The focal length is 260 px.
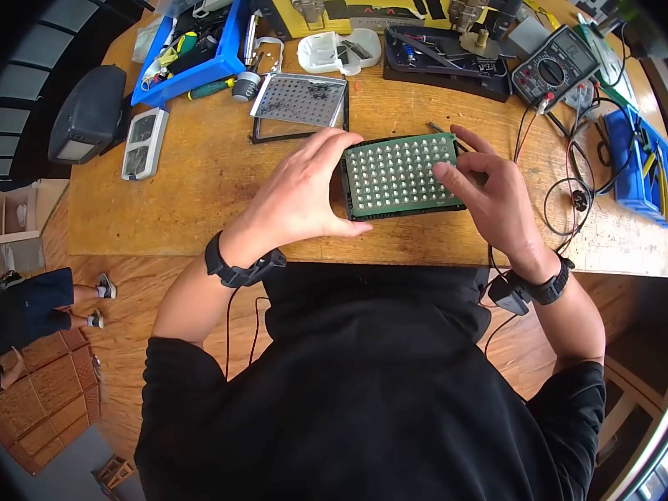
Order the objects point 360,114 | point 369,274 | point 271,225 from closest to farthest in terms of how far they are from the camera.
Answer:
point 271,225 → point 360,114 → point 369,274

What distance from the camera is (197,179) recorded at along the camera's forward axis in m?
0.371

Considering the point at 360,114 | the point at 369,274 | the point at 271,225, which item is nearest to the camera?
the point at 271,225

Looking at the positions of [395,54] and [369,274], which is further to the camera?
[369,274]

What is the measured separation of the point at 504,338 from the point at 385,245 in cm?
118.0

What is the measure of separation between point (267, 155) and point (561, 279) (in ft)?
1.328

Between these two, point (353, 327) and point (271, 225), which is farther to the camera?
point (353, 327)

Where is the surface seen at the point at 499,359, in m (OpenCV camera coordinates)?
(0.886, 0.573, 1.066)

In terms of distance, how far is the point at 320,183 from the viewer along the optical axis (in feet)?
0.797

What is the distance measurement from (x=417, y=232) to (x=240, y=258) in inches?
8.77

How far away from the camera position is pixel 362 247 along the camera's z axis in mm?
340

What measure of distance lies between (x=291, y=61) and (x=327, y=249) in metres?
0.316

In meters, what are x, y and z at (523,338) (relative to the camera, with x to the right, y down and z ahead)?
(1.090, 0.489, 1.107)

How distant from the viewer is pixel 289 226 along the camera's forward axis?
25.2 cm

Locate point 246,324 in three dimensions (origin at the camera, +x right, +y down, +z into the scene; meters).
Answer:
(-0.474, 0.393, 1.288)

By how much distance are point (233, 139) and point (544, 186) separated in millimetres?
488

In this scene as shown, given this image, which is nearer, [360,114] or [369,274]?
[360,114]

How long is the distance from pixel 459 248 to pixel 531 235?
0.132 metres

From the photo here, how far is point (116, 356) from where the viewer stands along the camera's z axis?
1.896 metres

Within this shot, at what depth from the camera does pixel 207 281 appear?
0.268 m

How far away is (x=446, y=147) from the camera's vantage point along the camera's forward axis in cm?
24.1

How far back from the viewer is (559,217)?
0.934ft

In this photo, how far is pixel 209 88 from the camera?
1.095 feet
